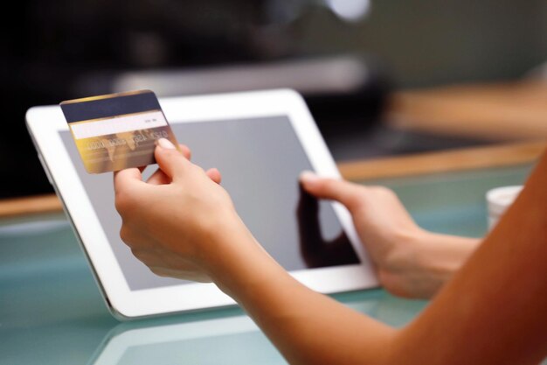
Query: If I'm looking through this camera, how far away is the white cup at (500, 202)?
A: 172.2 centimetres
B: 111.2 centimetres
Result: B
Query: Tell me the distance between the camera and the credit card at (117, 129).
A: 93.7 centimetres
B: 254.1 centimetres
C: 154.3 centimetres
Result: A
Query: What's the spatial distance between the tablet at (252, 185) and the white cup at (500, 202)?
A: 12.9 centimetres
B: 8.0 centimetres
C: 20.9 centimetres
D: 5.0 centimetres
Result: C
Query: Tell me the distance from the viewpoint to the tablet screen at (251, 192).
A: 166.0 centimetres
B: 109.1 centimetres
Result: B
Query: Based on this photo, what's the distance between the credit card at (117, 129) and the tablet screen at (251, 192)?
A: 18.5 centimetres
B: 9.6 centimetres
C: 68.4 centimetres
D: 35.6 centimetres
Result: A
Query: What depth would a depth sensor at the camera report for the tablet at (252, 185)?
A: 223.3 centimetres
B: 109.8 centimetres
C: 454.2 centimetres
D: 923.8 centimetres
Result: B
Query: What depth does the camera see point (50, 164) at?
A: 102.6 centimetres
B: 66.7 centimetres
C: 43.3 centimetres
Result: A
Query: depth from camera for point (451, 207)
A: 131.1 centimetres
B: 75.8 centimetres
Result: A
